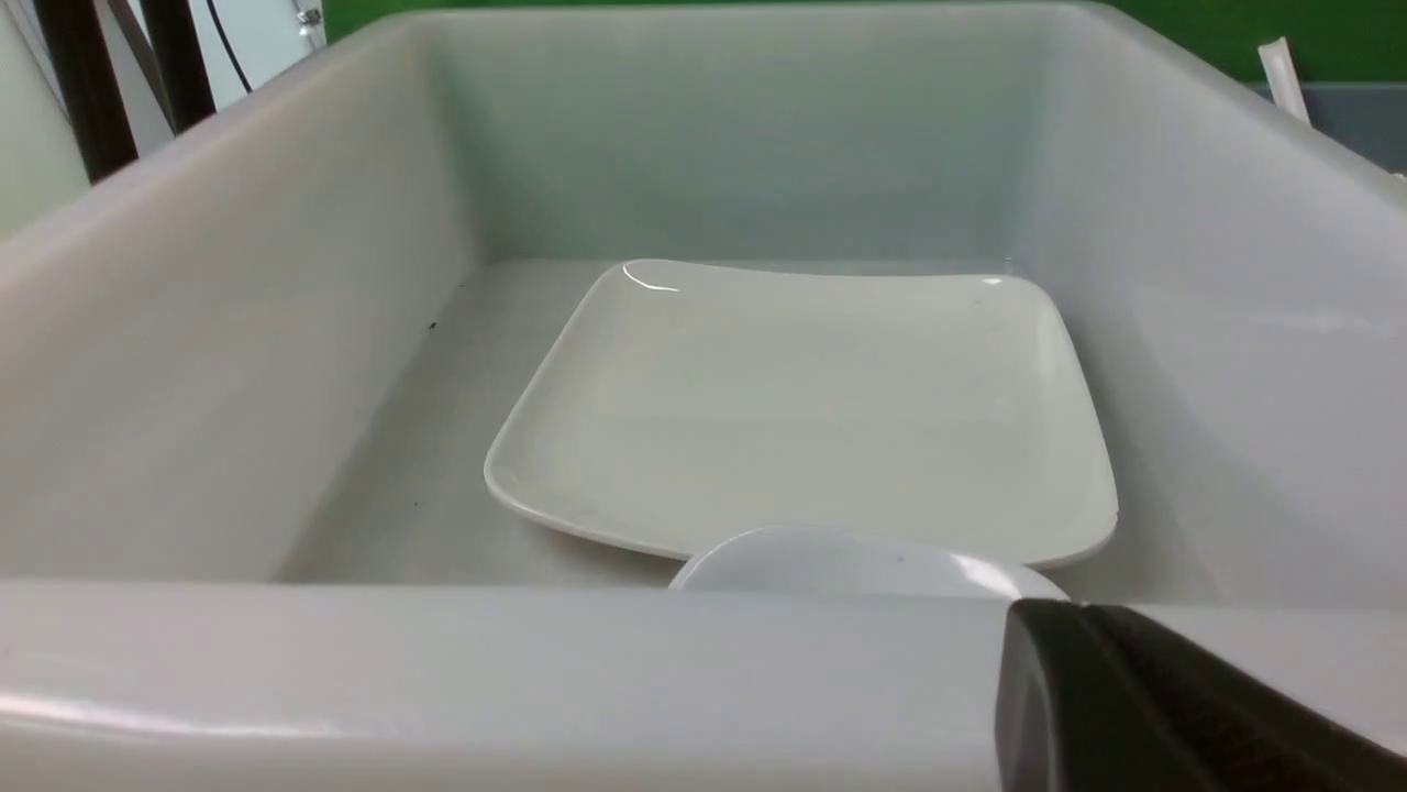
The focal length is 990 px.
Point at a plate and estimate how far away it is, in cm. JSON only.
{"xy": [750, 397], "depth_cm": 47.1}
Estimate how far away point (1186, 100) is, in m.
0.40
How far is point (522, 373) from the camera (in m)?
0.50
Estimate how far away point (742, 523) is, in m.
0.39
